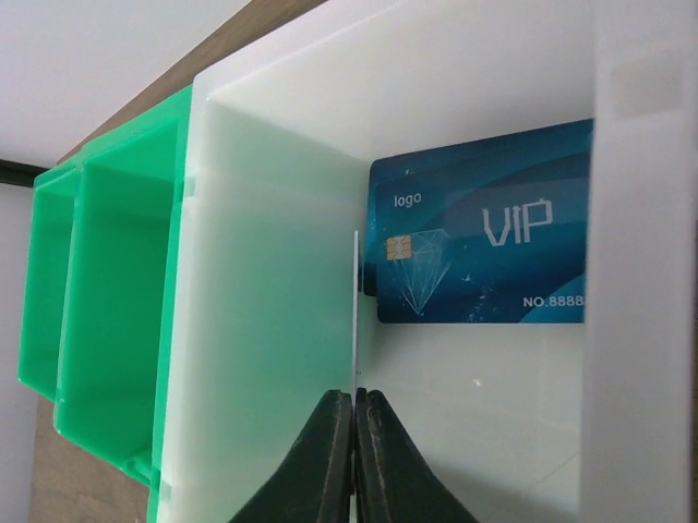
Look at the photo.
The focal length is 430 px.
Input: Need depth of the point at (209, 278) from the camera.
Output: 127 millimeters.
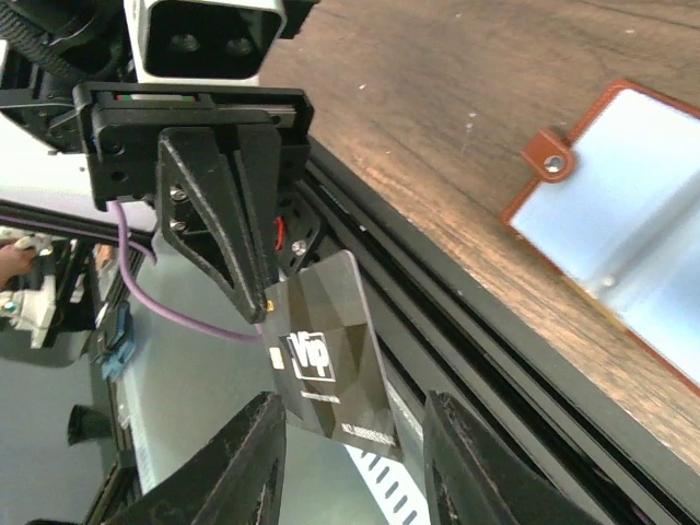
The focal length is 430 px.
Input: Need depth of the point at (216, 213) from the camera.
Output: 165 millimeters.
